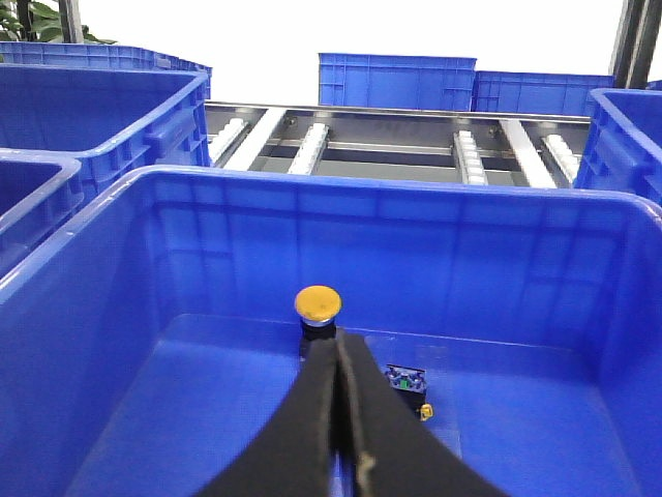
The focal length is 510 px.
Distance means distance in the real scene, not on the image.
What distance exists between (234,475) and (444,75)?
1452 millimetres

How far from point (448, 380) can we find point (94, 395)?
0.949 feet

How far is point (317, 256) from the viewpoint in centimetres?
46.3

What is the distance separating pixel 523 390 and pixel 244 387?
0.241 meters

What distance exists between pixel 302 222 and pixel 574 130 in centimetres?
82.7

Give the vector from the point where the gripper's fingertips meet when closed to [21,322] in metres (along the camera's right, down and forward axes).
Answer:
(-0.185, 0.019, 0.189)

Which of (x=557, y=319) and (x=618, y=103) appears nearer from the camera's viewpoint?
(x=557, y=319)

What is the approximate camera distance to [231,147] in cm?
100.4

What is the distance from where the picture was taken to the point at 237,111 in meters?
1.115

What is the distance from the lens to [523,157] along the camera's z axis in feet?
2.899

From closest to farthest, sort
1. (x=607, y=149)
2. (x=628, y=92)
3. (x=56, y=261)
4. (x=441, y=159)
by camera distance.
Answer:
(x=56, y=261) → (x=607, y=149) → (x=628, y=92) → (x=441, y=159)

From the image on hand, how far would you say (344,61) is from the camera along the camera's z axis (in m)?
1.410

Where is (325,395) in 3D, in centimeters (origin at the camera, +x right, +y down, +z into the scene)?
(0.0, 2.7, 8.7)

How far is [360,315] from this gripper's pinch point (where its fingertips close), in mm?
380

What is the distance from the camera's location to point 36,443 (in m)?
0.326

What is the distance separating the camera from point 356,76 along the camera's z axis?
4.663ft

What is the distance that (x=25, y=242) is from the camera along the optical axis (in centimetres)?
38.5

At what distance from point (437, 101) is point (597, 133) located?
2.676ft

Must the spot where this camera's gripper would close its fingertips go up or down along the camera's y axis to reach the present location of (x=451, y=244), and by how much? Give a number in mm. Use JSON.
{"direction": "up", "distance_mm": 25}

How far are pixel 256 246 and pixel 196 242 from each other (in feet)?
0.188

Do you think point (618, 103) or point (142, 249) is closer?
point (142, 249)

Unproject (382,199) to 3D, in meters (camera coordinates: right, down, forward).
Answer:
(0.045, -0.031, 0.424)

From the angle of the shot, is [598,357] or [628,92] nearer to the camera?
[598,357]

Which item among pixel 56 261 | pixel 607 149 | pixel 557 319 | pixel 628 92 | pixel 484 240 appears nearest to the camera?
pixel 56 261

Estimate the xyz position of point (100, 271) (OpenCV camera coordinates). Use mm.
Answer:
(-171, 26, 386)

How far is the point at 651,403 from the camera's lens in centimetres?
36.1

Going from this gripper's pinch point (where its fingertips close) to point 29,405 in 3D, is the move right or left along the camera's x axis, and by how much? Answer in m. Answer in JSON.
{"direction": "left", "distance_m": 0.187}
